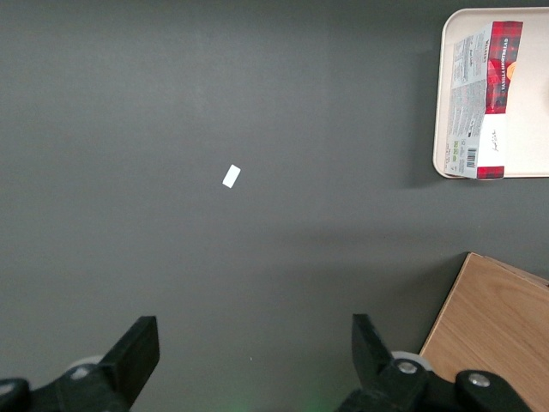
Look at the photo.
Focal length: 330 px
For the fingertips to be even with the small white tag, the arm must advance 42.5 centimeters.
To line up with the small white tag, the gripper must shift left.
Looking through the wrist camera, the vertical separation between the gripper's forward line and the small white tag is 4.2 centimeters up.
